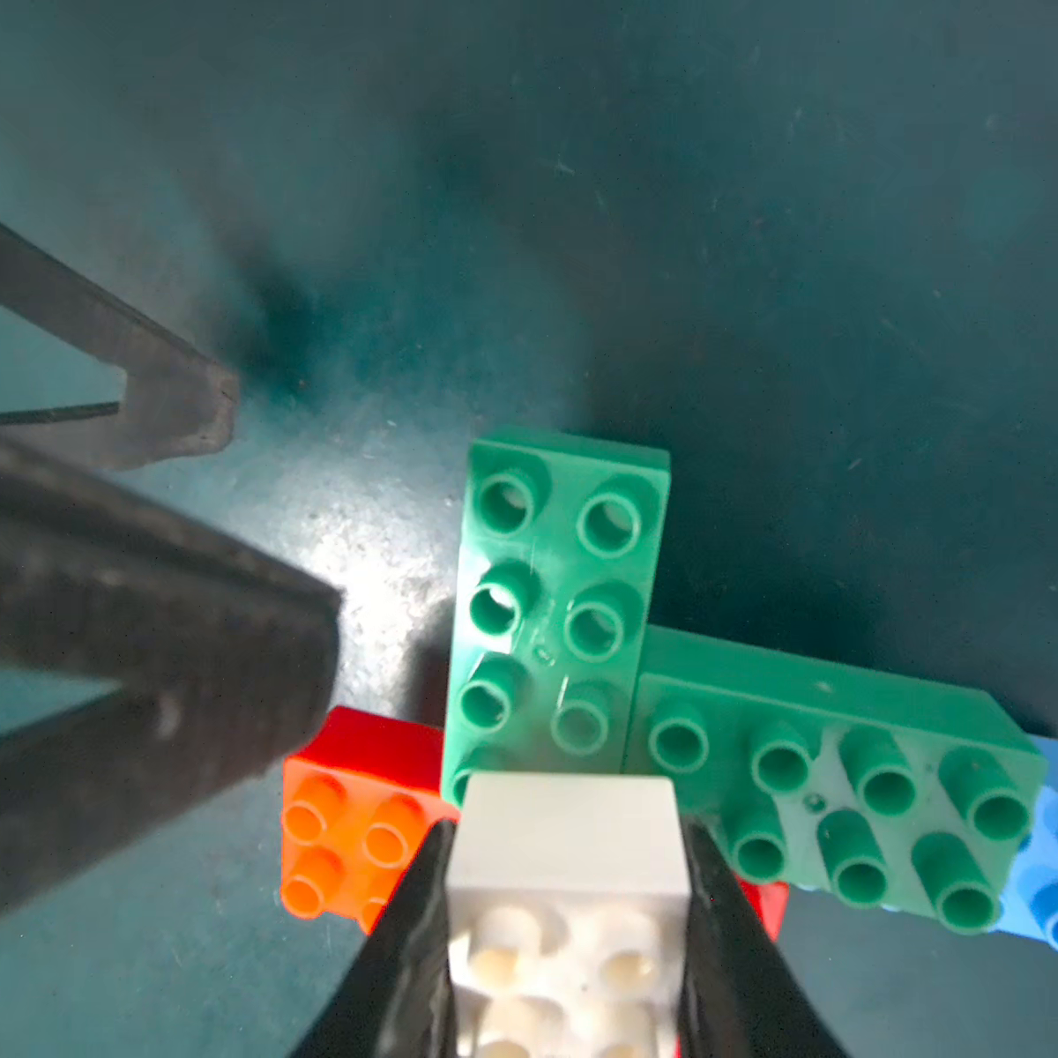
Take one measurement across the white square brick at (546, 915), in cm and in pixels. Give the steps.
Real size ≈ 2.9 cm
Edge pixels: (449, 915), (686, 915)
Size in pixels = 686 - 449 = 237 px
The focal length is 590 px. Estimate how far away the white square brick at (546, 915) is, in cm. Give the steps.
Distance from the camera = focal length * real size / size in pixels = 590 * 2.9 / 237 = 7.2 cm
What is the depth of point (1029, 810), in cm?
9.4
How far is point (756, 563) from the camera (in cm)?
13.7
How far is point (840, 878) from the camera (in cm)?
10.1
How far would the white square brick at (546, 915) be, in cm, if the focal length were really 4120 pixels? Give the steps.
Distance from the camera = focal length * real size / size in pixels = 4120 * 2.9 / 237 = 50.4 cm
